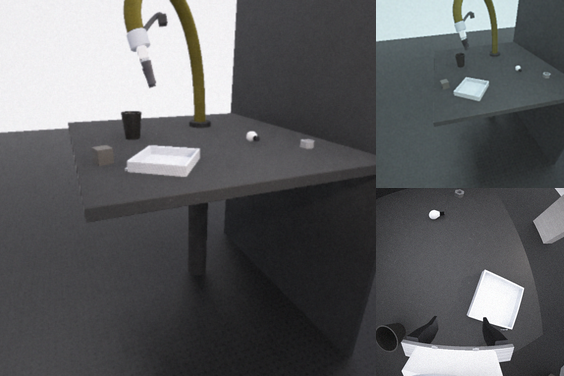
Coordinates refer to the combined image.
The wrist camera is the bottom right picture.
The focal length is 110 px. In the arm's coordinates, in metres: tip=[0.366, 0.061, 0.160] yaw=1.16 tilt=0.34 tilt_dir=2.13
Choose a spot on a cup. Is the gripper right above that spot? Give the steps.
Cup: at (389, 337)
Going straight down, the gripper lands at: (452, 310)
Gap right in the image ≈ -0.189 m
Gap up in the image ≈ -0.088 m
Image right, in the arm's axes = (cos(yaw), sin(yaw)) = (cos(1.16), sin(1.16)) = (0.399, 0.917)
Image up, in the arm's axes = (-sin(yaw), cos(yaw)) = (-0.917, 0.399)
Move = gap right · image right + gap up · image up = -0.189 · (0.399, 0.917) + (-0.088) · (-0.917, 0.399) = (0.005, -0.208) m
Target = tip + move = (0.366, 0.061) + (0.005, -0.208) = (0.371, -0.147) m
Distance to move = √(0.005² + (-0.208)²) = 0.208 m
Lined up (within 0.02 m)? 0.208 ≥ 0.02, so no
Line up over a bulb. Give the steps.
Bulb: at (435, 214)
Going straight down, the gripper lands at: (452, 310)
Gap right in the image ≈ -0.071 m
Gap up in the image ≈ 0.311 m
Image right, in the arm's axes = (cos(yaw), sin(yaw)) = (cos(1.16), sin(1.16)) = (0.399, 0.917)
Image up, in the arm's axes = (-sin(yaw), cos(yaw)) = (-0.917, 0.399)
Move = gap right · image right + gap up · image up = -0.071 · (0.399, 0.917) + 0.311 · (-0.917, 0.399) = (-0.314, 0.059) m
Target = tip + move = (0.366, 0.061) + (-0.314, 0.059) = (0.052, 0.120) m
Distance to move = √((-0.314)² + 0.059²) = 0.319 m
Lined up already (within 0.02 m)? 0.319 ≥ 0.02, so no
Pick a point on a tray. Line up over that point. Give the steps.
Tray: at (496, 300)
Going straight down, the gripper lands at: (452, 310)
Gap right in the image ≈ 0.138 m
Gap up in the image ≈ 0.028 m
Image right, in the arm's axes = (cos(yaw), sin(yaw)) = (cos(1.16), sin(1.16)) = (0.399, 0.917)
Image up, in the arm's axes = (-sin(yaw), cos(yaw)) = (-0.917, 0.399)
Move = gap right · image right + gap up · image up = 0.138 · (0.399, 0.917) + 0.028 · (-0.917, 0.399) = (0.029, 0.138) m
Target = tip + move = (0.366, 0.061) + (0.029, 0.138) = (0.395, 0.199) m
Distance to move = √(0.029² + 0.138²) = 0.141 m
Lined up already (within 0.02 m)? 0.141 ≥ 0.02, so no
